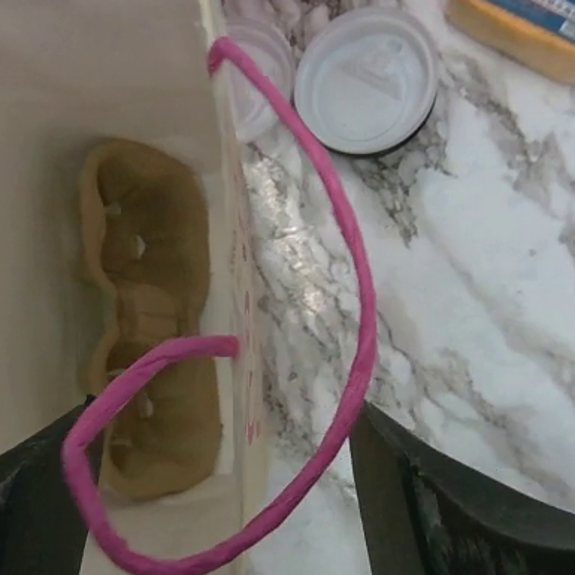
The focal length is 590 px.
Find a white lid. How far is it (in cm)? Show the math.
Location: (366, 85)
Edges: (296, 80), (436, 80)
Size in pixels = 436 - 296 = 140 px
Physical size: about 9.1 cm
Distance from the camera = focal length * physical size / size in pixels = 590 * 9.1 / 140 = 38.4 cm
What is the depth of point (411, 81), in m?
0.378
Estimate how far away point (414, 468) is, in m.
0.100
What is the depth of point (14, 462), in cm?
10.5
